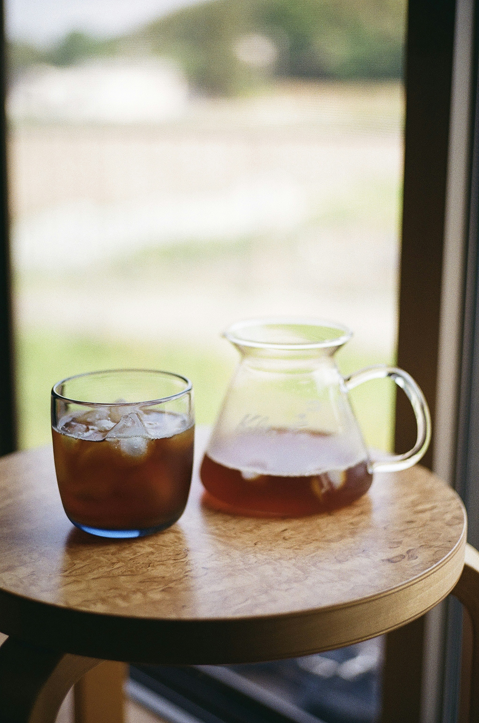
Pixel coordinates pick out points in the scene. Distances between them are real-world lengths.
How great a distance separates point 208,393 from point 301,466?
1823 millimetres

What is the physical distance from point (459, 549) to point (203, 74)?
191cm

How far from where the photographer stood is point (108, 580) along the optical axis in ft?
1.70

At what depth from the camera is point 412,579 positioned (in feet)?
1.70

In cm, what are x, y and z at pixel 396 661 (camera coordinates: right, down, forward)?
(21, 41, 93)

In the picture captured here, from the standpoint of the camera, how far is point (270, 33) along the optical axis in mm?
1993

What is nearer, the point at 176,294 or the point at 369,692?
the point at 369,692

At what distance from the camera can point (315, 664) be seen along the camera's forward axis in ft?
4.31

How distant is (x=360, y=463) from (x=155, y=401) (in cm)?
21

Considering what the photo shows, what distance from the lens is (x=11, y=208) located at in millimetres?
1520

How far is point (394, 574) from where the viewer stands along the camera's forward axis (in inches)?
20.7

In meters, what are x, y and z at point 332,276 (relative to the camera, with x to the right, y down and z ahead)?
(0.31, -0.28, 2.29)

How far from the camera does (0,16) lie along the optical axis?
1.43 meters

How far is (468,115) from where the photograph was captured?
82 cm

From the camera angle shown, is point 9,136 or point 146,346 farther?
point 146,346

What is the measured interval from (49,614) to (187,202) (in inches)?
80.5

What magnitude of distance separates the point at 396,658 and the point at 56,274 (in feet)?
6.10

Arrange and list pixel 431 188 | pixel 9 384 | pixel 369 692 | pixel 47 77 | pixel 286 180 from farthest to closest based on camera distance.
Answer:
pixel 286 180 → pixel 47 77 → pixel 9 384 → pixel 369 692 → pixel 431 188

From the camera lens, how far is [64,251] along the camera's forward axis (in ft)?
7.54

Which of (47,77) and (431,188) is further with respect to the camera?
(47,77)

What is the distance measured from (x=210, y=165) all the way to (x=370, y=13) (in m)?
0.71

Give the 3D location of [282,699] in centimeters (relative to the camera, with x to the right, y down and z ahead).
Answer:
(8, 60, 122)

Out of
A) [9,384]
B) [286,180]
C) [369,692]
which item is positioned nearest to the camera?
[369,692]
